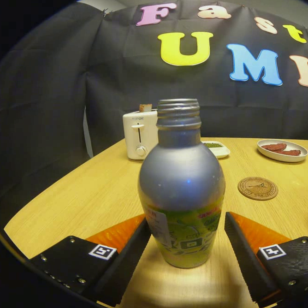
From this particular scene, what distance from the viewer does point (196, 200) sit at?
0.255ft

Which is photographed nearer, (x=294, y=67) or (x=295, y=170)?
(x=295, y=170)

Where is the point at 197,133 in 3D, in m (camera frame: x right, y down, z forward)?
(0.025, -0.014, 0.085)

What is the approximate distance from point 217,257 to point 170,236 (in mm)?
92

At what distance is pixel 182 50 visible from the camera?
59.8cm

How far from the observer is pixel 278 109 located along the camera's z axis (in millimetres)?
578

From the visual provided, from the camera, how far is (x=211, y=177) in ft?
0.265

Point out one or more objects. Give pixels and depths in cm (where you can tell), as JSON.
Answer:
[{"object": "wooden table", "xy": [93, 196], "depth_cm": 28.9}, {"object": "white toaster", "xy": [140, 134], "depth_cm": 40.0}, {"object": "round coaster", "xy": [257, 187], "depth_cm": 22.8}, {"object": "bottle", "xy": [181, 187], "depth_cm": 7.8}, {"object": "oval plate", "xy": [282, 151]}, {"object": "small white dish", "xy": [217, 149], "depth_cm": 45.6}]

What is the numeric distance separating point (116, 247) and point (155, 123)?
0.347 metres

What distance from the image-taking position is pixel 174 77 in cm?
65.9

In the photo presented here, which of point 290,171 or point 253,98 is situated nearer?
point 290,171

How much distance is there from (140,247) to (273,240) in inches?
4.15

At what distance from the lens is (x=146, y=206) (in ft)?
0.309

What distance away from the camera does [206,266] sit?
0.113 meters

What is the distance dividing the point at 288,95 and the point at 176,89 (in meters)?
0.645

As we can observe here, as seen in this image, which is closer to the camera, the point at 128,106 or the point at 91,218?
the point at 91,218

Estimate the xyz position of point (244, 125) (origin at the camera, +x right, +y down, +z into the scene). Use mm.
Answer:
(454, -173, 660)

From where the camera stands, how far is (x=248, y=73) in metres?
0.564
